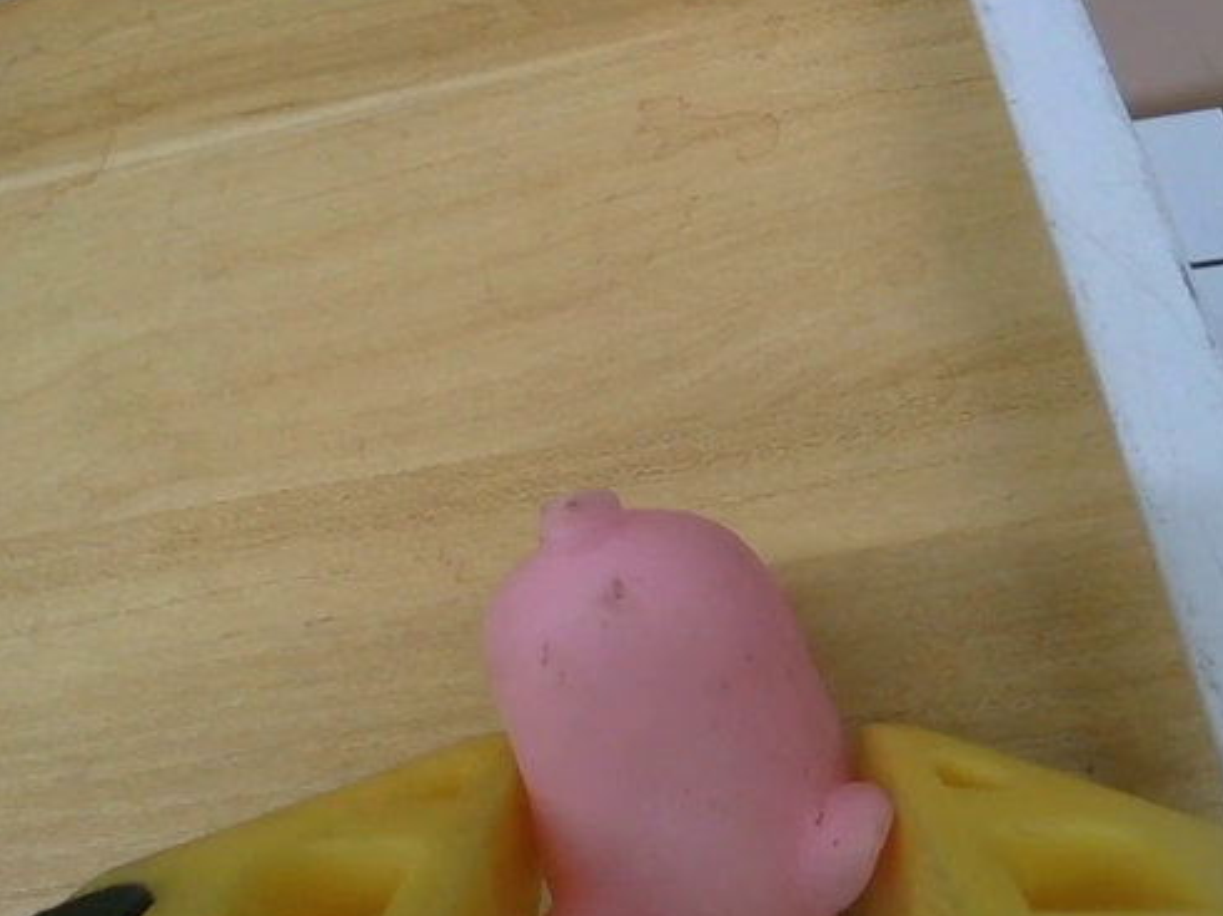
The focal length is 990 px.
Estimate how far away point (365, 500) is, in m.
0.131
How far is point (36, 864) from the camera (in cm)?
11.7
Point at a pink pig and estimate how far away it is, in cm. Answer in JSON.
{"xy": [712, 834], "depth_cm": 7.7}
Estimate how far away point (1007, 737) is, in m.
0.104
